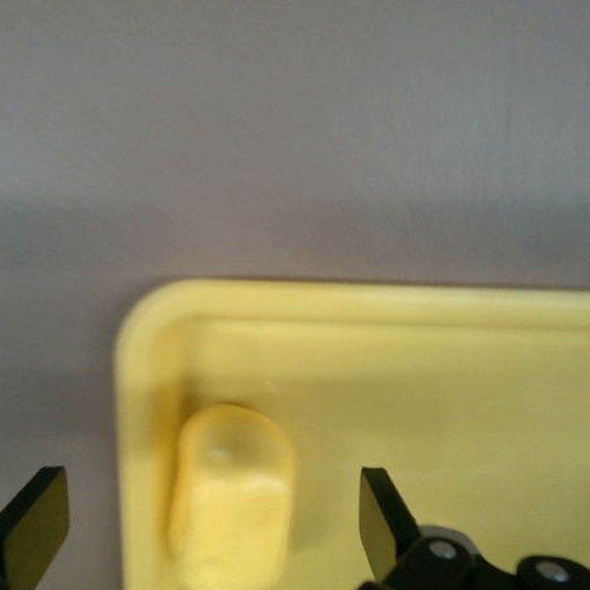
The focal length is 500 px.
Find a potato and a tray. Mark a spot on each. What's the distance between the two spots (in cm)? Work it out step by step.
Potato: at (231, 499), depth ≈ 22.2 cm
Tray: at (447, 371), depth ≈ 24.4 cm
Gap in the image plane ≈ 11.9 cm
Depth gap = 24.4 − 22.2 = 2.2 cm
Distance = √(gap in the image plane² + depth gap²) = √(11.9² + 2.2²) = 12.1 cm
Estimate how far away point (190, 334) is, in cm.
24.1
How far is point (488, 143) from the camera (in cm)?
22.2
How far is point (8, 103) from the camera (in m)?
0.221
